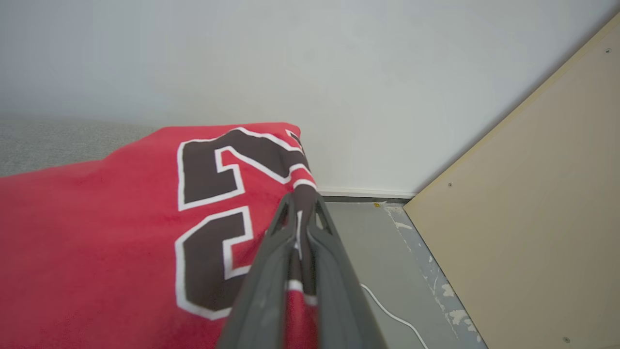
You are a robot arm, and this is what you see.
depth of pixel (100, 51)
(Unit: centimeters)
~31.9 cm
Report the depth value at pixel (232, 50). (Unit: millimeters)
~362 mm
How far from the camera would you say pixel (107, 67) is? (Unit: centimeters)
~33.6 cm
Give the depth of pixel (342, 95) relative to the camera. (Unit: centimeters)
~46.5 cm
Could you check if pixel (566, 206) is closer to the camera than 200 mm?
no
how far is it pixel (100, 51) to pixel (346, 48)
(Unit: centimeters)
~36.7 cm
